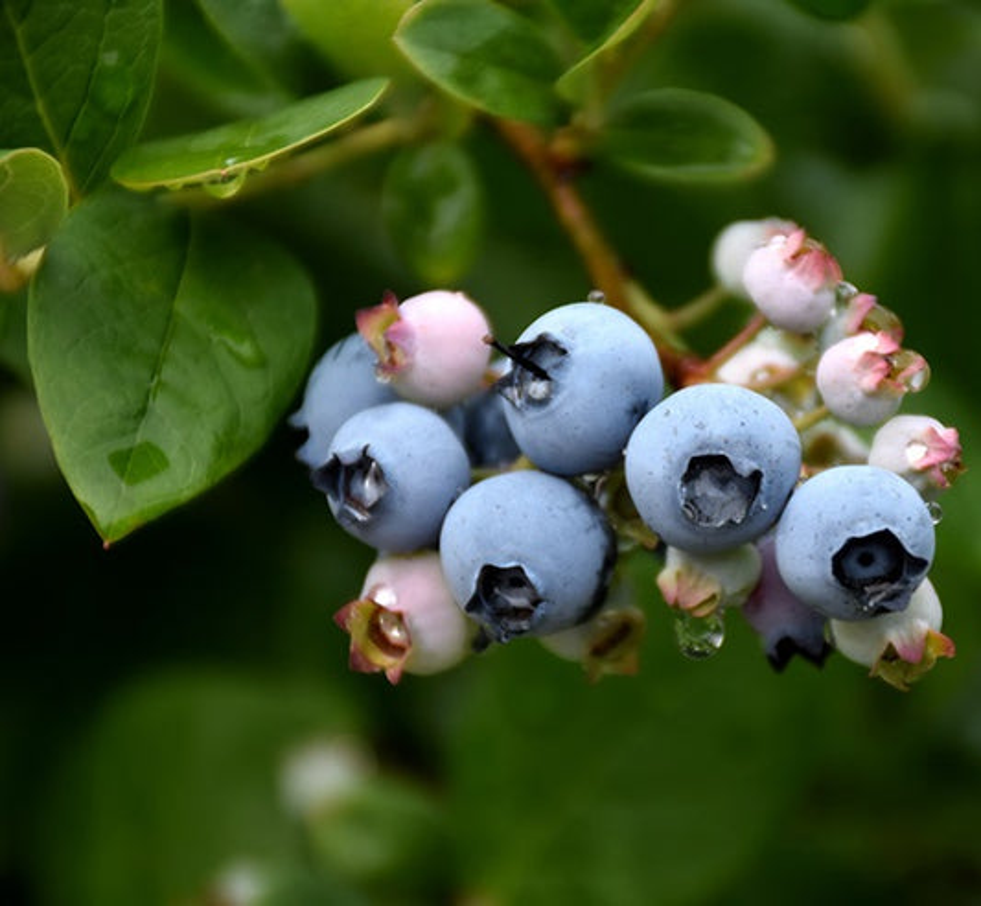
**Question:** If I'm looking through this camera, how far away is the leaf with water droplet at (161, 350)?
A: 4.1 cm
B: 12.7 cm
C: 7.2 cm
D: 22.6 cm
**Answer:** D

**Question:** What's the blueberry at (713, 466)'s width in cm?
**Answer:** 1.4 cm

**Question:** Would you mind estimating how wide the unripe pink berry at (405, 619) is in cm?
**Answer:** 1.1 cm

**Question:** Please tell me how long the blueberry cluster at (635, 474) is.
A: 5.5 cm
B: 20.9 cm
C: 10.8 cm
D: 40.6 cm
**Answer:** A

**Question:** Jaw opening for the leaf with water droplet at (161, 350)?
A: 5.3 cm
B: 1.2 cm
C: 2.6 cm
D: 0.6 cm
**Answer:** C

